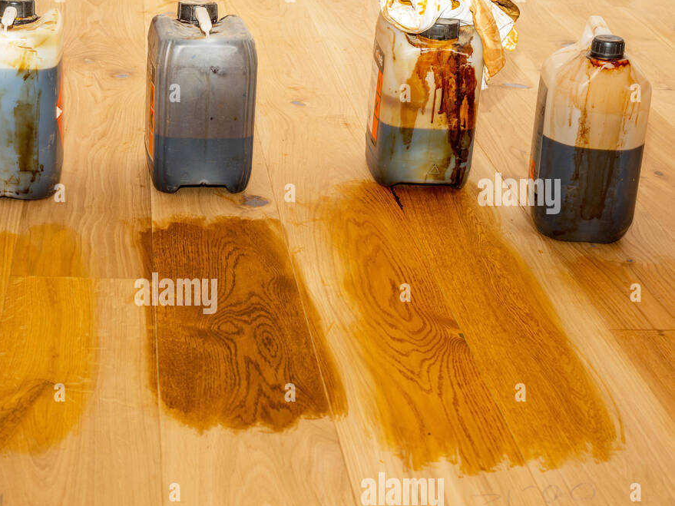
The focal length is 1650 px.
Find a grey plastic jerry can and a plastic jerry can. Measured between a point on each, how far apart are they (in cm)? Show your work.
Grey plastic jerry can: pixel (199, 98), depth ~ 195.1 cm
Plastic jerry can: pixel (589, 137), depth ~ 186.4 cm
Offset in the image plane ~ 44.2 cm
Depth offset = 195.1 - 186.4 = 8.7 cm
Total distance = sqrt(offset in the image plane**2 + depth offset**2) = sqrt(44.2**2 + 8.7**2) = 45.0 cm
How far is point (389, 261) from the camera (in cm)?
189.6
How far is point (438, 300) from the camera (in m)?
1.819
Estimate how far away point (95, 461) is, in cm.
155.2
